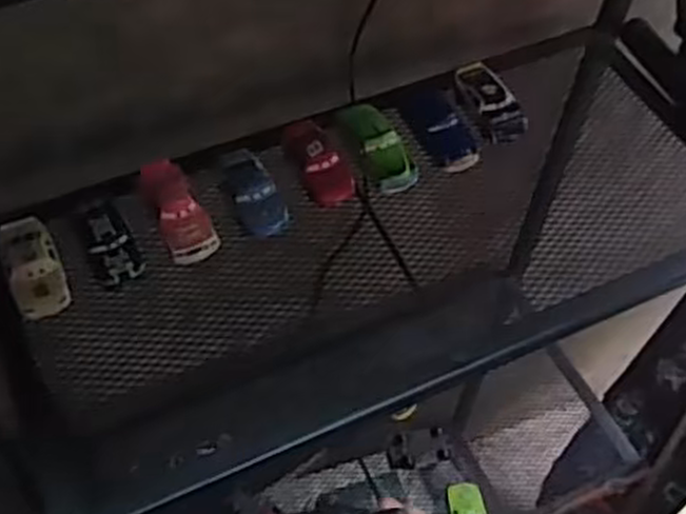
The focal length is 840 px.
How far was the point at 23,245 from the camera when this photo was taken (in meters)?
0.559

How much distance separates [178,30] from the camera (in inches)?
24.33

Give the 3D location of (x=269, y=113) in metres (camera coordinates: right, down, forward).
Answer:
(-0.062, -0.122, 0.708)

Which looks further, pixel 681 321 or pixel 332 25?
pixel 681 321

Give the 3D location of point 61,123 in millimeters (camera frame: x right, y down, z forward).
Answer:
(-210, -99, 620)

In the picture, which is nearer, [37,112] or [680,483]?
[37,112]

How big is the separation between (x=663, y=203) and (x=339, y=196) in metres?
0.576

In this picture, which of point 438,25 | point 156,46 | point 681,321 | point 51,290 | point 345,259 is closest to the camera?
point 51,290

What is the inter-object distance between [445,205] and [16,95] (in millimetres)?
501

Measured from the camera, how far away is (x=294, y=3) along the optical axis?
63.8 centimetres

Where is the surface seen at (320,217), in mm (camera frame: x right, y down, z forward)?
(-23, -40, 860)

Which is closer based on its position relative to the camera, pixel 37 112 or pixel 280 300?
pixel 37 112

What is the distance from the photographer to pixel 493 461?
1.674 metres

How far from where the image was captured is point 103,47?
0.596 metres

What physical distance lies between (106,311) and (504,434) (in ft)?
3.446

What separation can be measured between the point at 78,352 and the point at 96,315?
54 mm

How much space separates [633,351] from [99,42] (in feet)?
3.677

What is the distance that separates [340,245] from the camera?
0.887 metres

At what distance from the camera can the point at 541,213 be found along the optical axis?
97.2cm

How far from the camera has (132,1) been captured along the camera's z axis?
1.915 ft

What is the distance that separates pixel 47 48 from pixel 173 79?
104mm

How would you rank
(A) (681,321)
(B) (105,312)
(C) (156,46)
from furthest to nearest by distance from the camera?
(A) (681,321)
(B) (105,312)
(C) (156,46)

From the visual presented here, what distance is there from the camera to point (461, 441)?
4.555 feet
